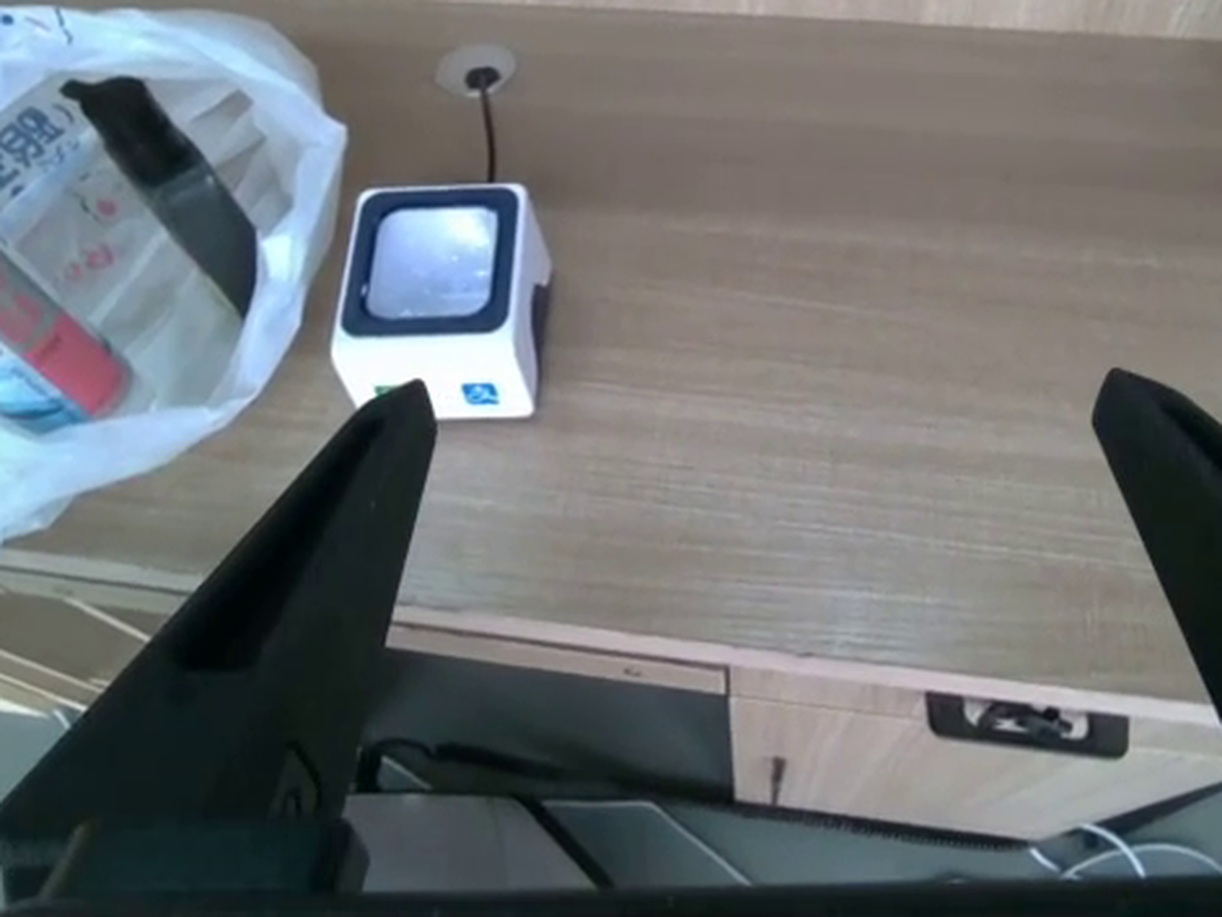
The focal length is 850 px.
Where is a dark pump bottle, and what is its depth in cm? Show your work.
Pixel: (154, 151)
Edges: (148, 206), (205, 162)
Span in pixels = sqrt((205 - 148)**2 + (206 - 162)**2) = 72 px
Real span ~ 3.7 cm
Distance from the camera = focal length * real span / span in pixels = 850 * 3.7 / 72 = 43.7 cm
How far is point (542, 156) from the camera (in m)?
0.567
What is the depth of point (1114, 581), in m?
0.413
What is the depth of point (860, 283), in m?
0.506
